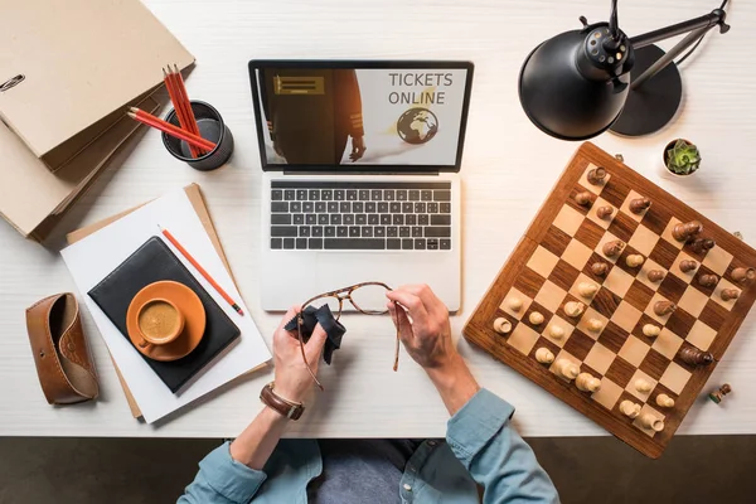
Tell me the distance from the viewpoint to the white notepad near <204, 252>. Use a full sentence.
By my estimate, the white notepad near <204, 252> is 40.1 inches from the camera.

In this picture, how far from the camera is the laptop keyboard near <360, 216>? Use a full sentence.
The photo places the laptop keyboard near <360, 216> at a depth of 40.0 inches.

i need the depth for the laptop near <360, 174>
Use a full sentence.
The z-distance from the camera to the laptop near <360, 174> is 40.1 inches.

